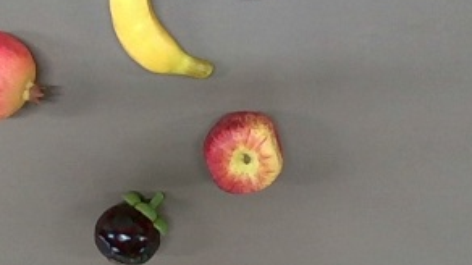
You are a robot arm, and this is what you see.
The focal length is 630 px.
distance from camera to the apple near <243, 141>	52.8 centimetres.
grip width for the apple near <243, 141>	6.6 centimetres.
sensor-to-banana near <146, 39> distance	53.2 centimetres.
